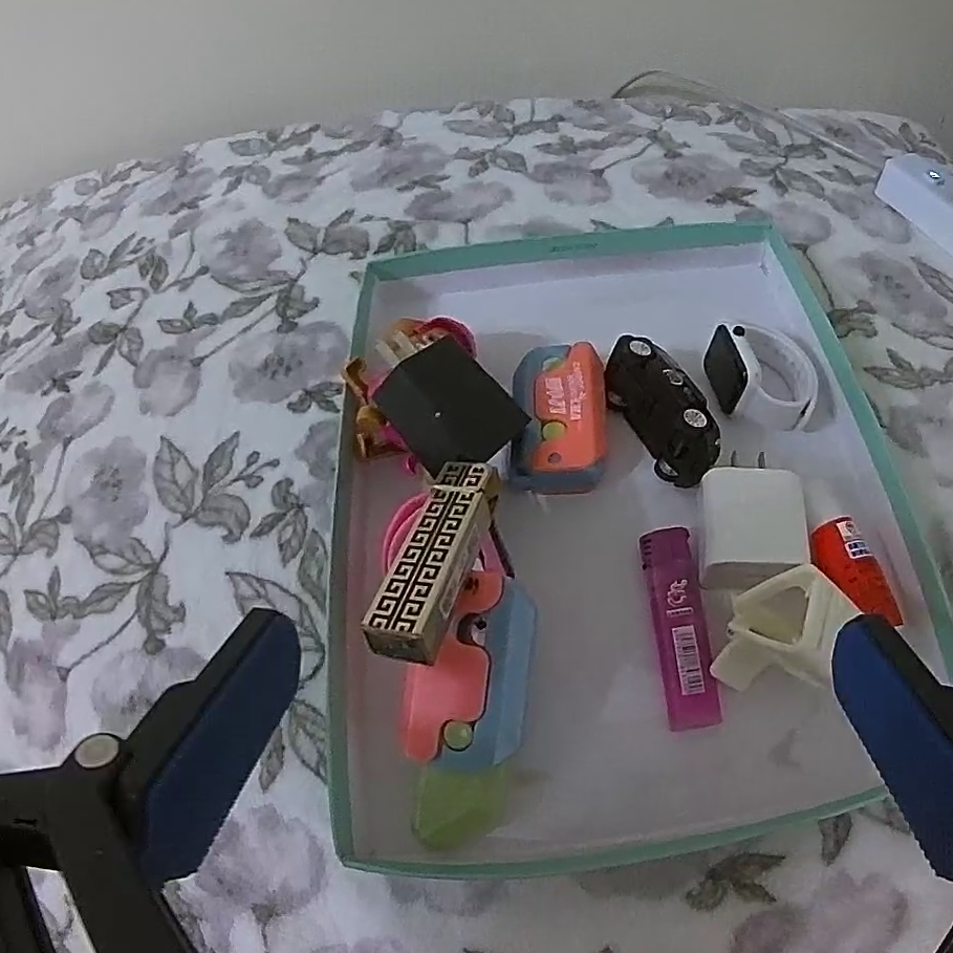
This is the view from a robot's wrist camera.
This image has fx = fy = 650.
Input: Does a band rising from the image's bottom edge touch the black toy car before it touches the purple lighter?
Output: No
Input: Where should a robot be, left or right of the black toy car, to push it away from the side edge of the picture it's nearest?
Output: Right
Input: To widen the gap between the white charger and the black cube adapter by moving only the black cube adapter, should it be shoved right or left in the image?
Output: Left
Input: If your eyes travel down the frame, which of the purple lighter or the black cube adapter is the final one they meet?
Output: The purple lighter
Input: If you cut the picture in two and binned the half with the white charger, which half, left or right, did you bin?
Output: Right
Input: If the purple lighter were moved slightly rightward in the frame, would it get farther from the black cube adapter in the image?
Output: Yes
